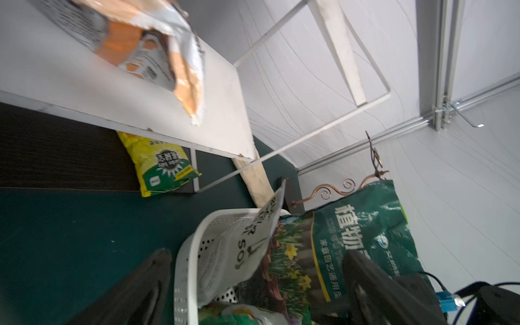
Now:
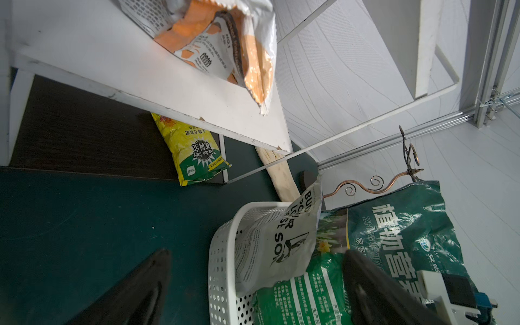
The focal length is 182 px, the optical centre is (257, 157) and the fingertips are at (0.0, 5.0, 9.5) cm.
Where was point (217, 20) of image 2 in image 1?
[150, 37]
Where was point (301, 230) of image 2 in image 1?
[261, 236]
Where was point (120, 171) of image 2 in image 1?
[75, 185]
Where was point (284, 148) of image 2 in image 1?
[246, 156]
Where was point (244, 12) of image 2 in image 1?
[164, 32]
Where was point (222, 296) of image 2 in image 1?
[186, 309]
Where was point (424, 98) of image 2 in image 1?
[366, 106]
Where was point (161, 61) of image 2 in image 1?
[104, 74]
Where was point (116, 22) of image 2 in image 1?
[51, 37]
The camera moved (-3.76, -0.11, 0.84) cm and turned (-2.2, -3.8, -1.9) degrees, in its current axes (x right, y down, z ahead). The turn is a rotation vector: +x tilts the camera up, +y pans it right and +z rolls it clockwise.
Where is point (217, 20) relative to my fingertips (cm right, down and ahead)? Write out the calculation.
In image 1: (150, 37)
Lens distortion: small
Without the rotation = (150, 37) rotated by (2.2, 3.8, 1.9) degrees = (167, 28)
Shift in x = 167 - 217 = -50 px
Pixels from centre = 167 - 257 = -90 px
Depth = (focal length * move right - pixels from centre * move ahead) / shift = (182 * (-3.76) - (-90) * 0.84) / (-50) = (-684.32 - (-75.6)) / (-50) = -608.72 / (-50) = 12.2 cm
Right of the camera ≈ -2.7 cm
Down from the camera ≈ -8.6 cm
From the fingertips = (right, down, depth) - fingertips = (-2.7, -8.6, 12.2) - (0.0, 5.0, 9.5) = (-2.7, -13.6, 2.7) cm
Between the fingers? no
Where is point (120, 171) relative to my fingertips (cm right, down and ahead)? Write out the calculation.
In image 1: (75, 185)
Lens distortion: small
Without the rotation = (75, 185) rotated by (2.2, 3.8, 1.9) degrees = (98, 171)
Shift in x = 98 - 120 = -22 px
Pixels from centre = 98 - 257 = -159 px
Depth = (focal length * move right - pixels from centre * move ahead) / shift = (182 * (-3.76) - (-159) * 0.84) / (-22) = (-684.32 - (-133.56)) / (-22) = -550.76 / (-22) = 25.0 cm
Right of the camera = (x - centre x) * depth / focal length = (120 - 257) * 25.0 / 182 = -18.8 cm
Down from the camera = (y - centre y) * depth / focal length = (171 - 157) * 25.0 / 182 = 1.9 cm
From the fingertips = (right, down, depth) - fingertips = (-18.8, 1.9, 25.0) - (0.0, 5.0, 9.5) = (-18.8, -3.1, 15.5) cm
Between the fingers? no
